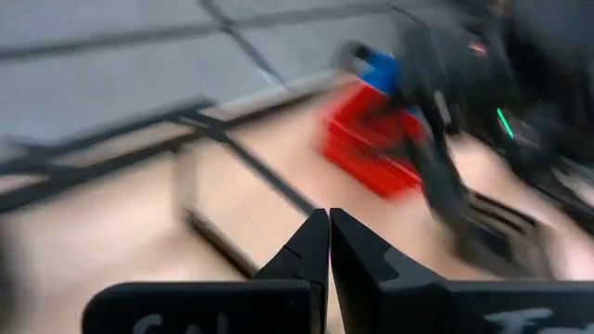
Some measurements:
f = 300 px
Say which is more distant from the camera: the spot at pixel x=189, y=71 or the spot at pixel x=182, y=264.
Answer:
The spot at pixel x=189, y=71.
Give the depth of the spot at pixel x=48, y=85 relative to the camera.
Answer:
133 cm.
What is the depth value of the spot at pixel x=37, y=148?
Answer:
31 cm.
